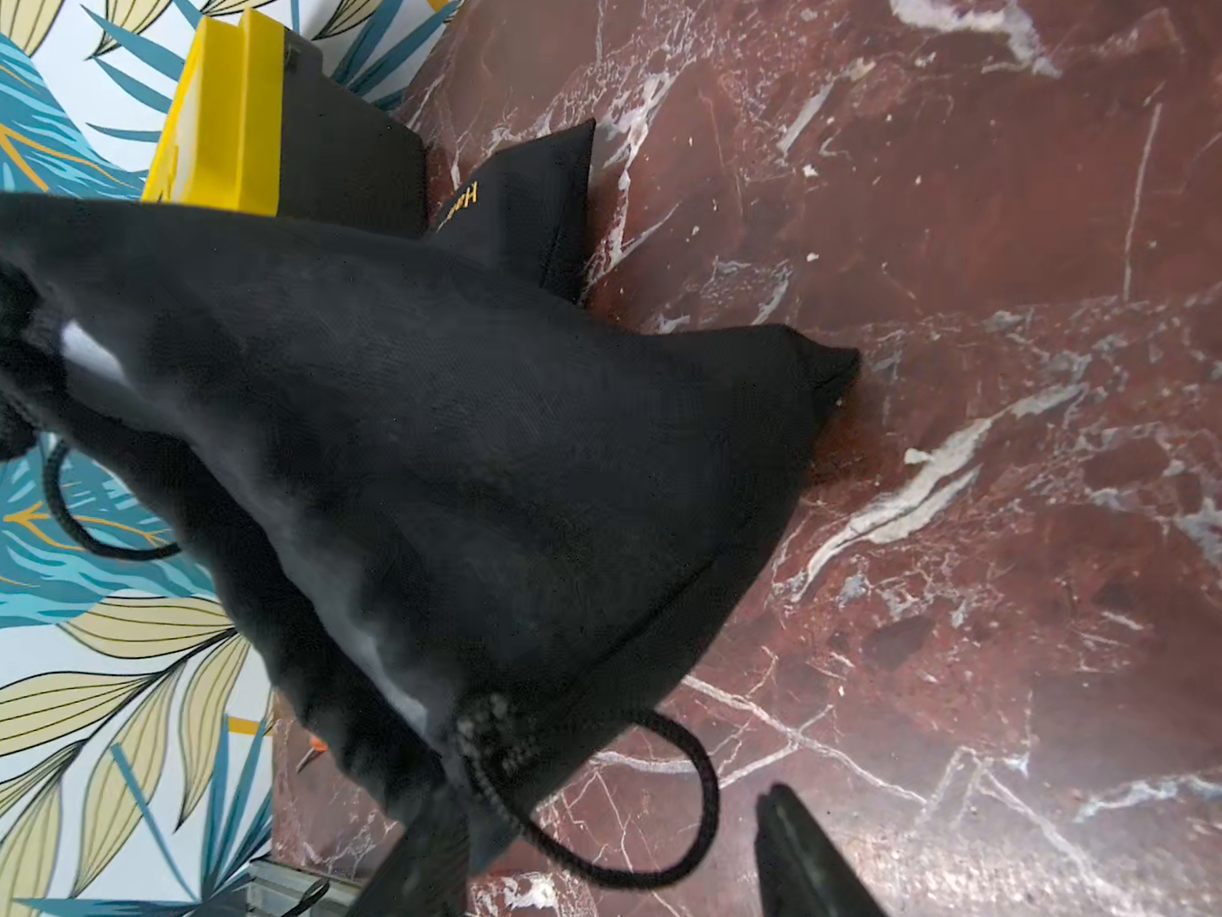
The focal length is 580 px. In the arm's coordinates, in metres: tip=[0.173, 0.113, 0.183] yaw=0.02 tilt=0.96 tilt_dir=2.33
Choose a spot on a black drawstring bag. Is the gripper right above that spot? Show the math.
Black drawstring bag: pixel (476, 495)
Going straight down, the gripper lands at: (931, 696)
Gap right in the image ≈ -0.035 m
Gap up in the image ≈ 0.054 m
Image right, in the arm's axes = (cos(yaw), sin(yaw)) = (cos(0.02), sin(0.02)) = (1.000, 0.020)
Image up, in the arm's axes = (-sin(yaw), cos(yaw)) = (-0.020, 1.000)
Move = gap right × image right + gap up × image up = -0.035 × (1.000, 0.020) + 0.054 × (-0.020, 1.000) = (-0.036, 0.053) m
Goal = tip + move = (0.173, 0.113) + (-0.036, 0.053) = (0.137, 0.166) m
Distance to move = √((-0.036)² + 0.053²) = 0.064 m
Lined up (within 0.02 m)? 0.064 ≥ 0.02, so no
